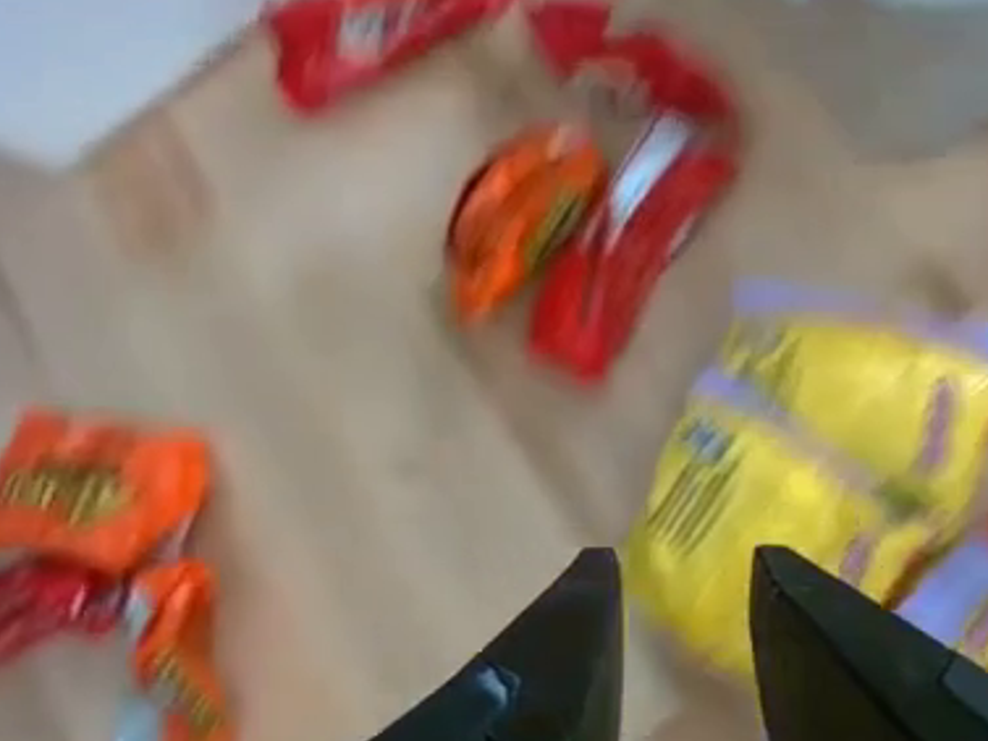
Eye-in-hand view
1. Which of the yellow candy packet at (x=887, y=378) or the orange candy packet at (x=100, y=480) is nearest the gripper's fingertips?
The yellow candy packet — that one's closer.
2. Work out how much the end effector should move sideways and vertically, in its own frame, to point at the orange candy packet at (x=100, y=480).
Move the gripper 178 mm to the left and 49 mm down.
